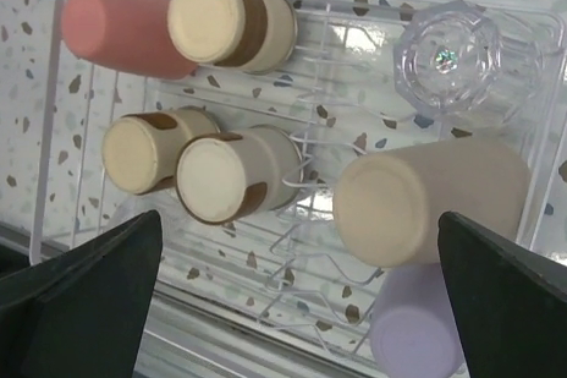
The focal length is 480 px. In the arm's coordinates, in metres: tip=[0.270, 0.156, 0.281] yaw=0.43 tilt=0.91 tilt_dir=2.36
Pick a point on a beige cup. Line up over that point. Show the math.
Beige cup: pixel (392, 195)
Where the gripper would land: (386, 190)
Offset right in the image ≈ 0.004 m
Offset up in the image ≈ -0.002 m
Image right, in the arm's axes = (cos(yaw), sin(yaw)) = (cos(0.43), sin(0.43)) = (0.909, 0.417)
Image up, in the arm's axes = (-sin(yaw), cos(yaw)) = (-0.417, 0.909)
Move = offset right * image right + offset up * image up = 0.004 * (0.909, 0.417) + (-0.002) * (-0.417, 0.909) = (0.004, 0.000) m
New position = tip + move = (0.270, 0.156) + (0.004, 0.000) = (0.274, 0.156) m
Length of the move = sqrt(0.004^2 + 0.000^2) = 0.004 m
Already lined up (within 0.02 m)? 0.004 < 0.02, so yes
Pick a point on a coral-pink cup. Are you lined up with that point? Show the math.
Coral-pink cup: pixel (115, 28)
Where the gripper would land: (386, 190)
Offset right in the image ≈ -0.222 m
Offset up in the image ≈ 0.112 m
Image right, in the arm's axes = (cos(yaw), sin(yaw)) = (cos(0.43), sin(0.43)) = (0.909, 0.417)
Image up, in the arm's axes = (-sin(yaw), cos(yaw)) = (-0.417, 0.909)
Move = offset right * image right + offset up * image up = -0.222 * (0.909, 0.417) + 0.112 * (-0.417, 0.909) = (-0.249, 0.009) m
New position = tip + move = (0.270, 0.156) + (-0.249, 0.009) = (0.021, 0.165) m
Length of the move = sqrt((-0.249)^2 + 0.009^2) = 0.249 m
Lined up (within 0.02 m)? 0.249 >= 0.02, so no
